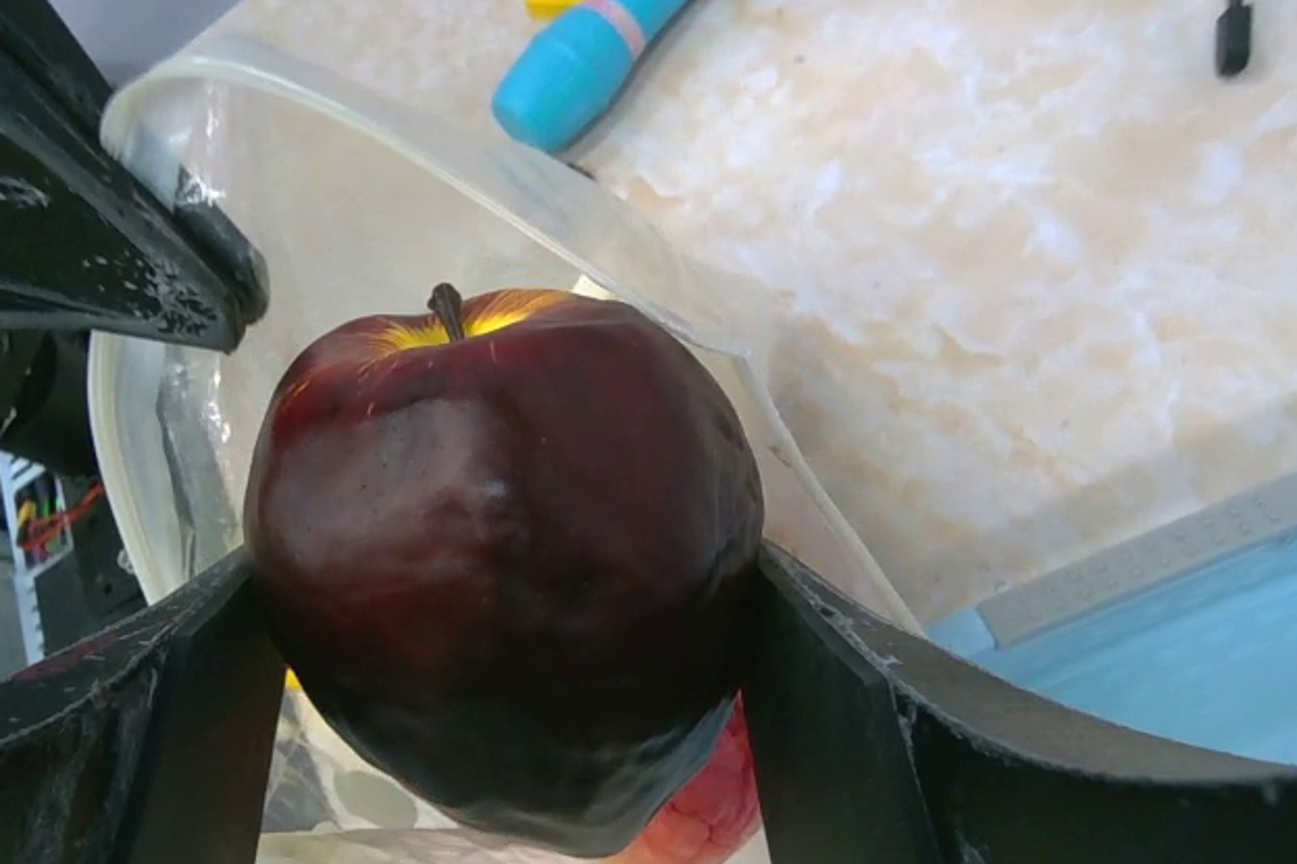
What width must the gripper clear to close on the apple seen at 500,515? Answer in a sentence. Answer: I'd put it at 66 mm.
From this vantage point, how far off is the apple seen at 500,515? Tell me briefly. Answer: 100 mm.
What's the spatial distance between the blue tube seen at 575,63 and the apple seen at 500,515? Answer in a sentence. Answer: My estimate is 347 mm.
